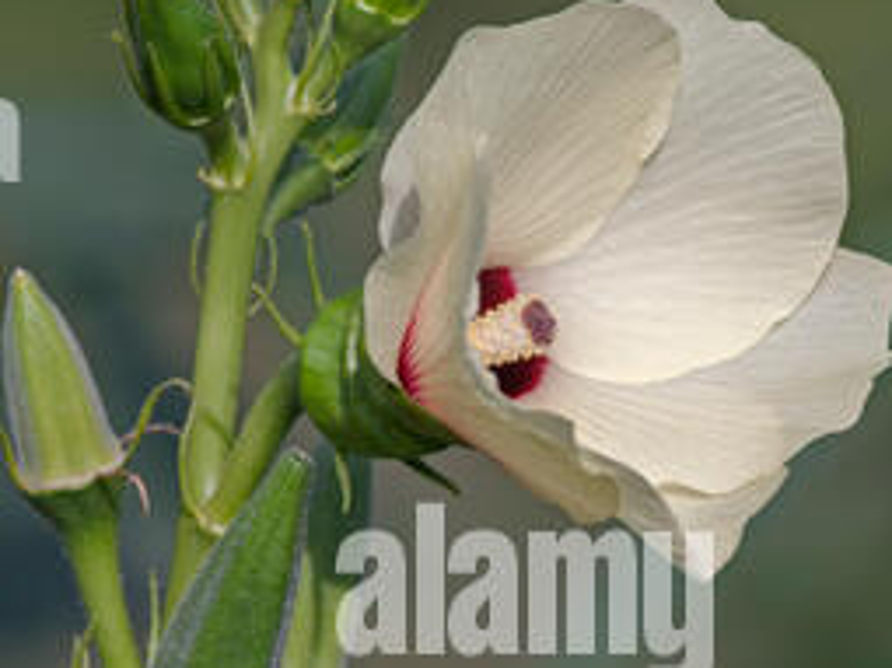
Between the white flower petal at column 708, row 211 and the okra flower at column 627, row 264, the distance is 13 millimeters.
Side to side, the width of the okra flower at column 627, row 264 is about 74 millimeters.
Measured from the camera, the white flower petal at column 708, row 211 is 445 millimeters away.
